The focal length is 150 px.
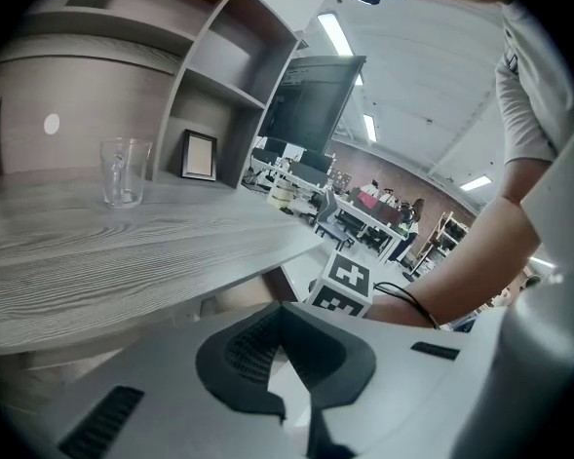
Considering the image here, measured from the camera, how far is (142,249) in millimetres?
121

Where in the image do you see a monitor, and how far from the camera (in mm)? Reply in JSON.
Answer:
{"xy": [312, 105], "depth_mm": 731}

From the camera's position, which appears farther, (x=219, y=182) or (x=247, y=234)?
(x=219, y=182)

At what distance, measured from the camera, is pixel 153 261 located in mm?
118

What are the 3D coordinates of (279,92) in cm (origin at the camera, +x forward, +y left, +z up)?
(79.2, 4.0, 95.1)

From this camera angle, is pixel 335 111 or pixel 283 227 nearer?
pixel 283 227

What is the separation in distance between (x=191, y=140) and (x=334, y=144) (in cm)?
527.6

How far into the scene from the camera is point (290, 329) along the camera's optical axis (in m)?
0.090

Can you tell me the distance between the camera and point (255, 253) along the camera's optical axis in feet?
0.700

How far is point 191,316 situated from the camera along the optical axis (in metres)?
0.214

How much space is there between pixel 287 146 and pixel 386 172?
308.4cm

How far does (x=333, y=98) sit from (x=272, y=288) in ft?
3.272

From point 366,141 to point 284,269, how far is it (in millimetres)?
5171

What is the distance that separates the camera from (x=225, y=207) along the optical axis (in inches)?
12.31

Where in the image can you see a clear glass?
(123, 172)

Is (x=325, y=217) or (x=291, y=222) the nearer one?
(x=291, y=222)

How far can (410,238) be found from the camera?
313.0 centimetres

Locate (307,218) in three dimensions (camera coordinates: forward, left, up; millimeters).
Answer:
(3281, -461, 241)

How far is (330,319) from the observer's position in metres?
0.082
